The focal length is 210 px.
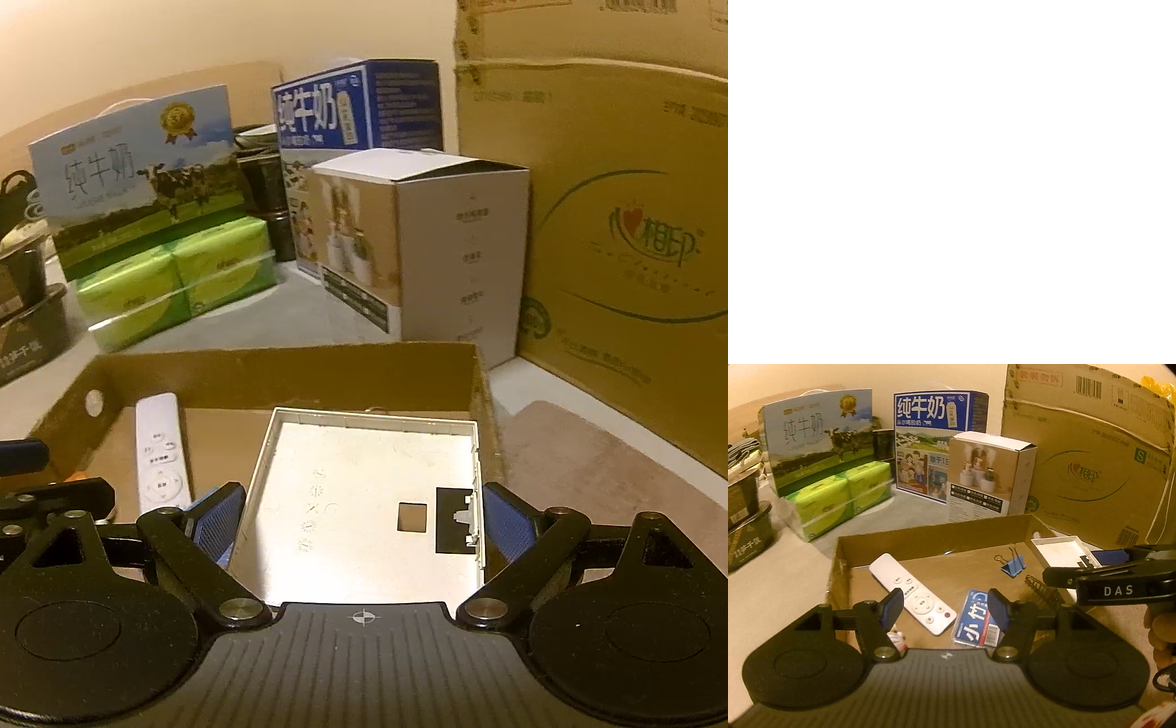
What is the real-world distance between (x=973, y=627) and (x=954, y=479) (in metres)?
0.267

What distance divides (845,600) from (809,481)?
28.9 cm

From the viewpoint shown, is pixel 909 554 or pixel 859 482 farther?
pixel 859 482

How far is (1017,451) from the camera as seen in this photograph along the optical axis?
0.931 ft

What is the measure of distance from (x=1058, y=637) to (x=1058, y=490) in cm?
41.2

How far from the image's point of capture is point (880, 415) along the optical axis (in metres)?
1.232

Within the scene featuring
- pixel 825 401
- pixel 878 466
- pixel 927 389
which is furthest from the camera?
pixel 927 389

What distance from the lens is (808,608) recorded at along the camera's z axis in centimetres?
23.9

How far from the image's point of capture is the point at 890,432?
503mm

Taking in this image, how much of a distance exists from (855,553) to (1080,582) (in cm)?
29.1

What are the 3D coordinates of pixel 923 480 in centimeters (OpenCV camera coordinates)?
(-5.9, -15.6, 51.4)

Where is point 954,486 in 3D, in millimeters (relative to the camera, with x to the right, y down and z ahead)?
(15, -104, 384)

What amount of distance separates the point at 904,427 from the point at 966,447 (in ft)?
0.748

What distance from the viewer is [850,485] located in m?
0.404

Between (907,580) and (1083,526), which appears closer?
(907,580)

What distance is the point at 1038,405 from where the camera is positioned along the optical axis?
325mm

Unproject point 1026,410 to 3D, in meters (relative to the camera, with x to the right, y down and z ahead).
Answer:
(0.164, -0.269, 0.345)

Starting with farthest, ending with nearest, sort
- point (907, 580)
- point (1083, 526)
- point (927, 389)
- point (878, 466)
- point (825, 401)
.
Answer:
point (927, 389), point (878, 466), point (1083, 526), point (825, 401), point (907, 580)

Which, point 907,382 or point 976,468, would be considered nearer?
point 976,468

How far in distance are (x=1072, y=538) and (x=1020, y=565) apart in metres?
0.107

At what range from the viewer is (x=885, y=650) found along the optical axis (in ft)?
0.199

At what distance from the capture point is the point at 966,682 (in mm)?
48

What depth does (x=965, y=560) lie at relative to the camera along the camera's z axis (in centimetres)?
34.3
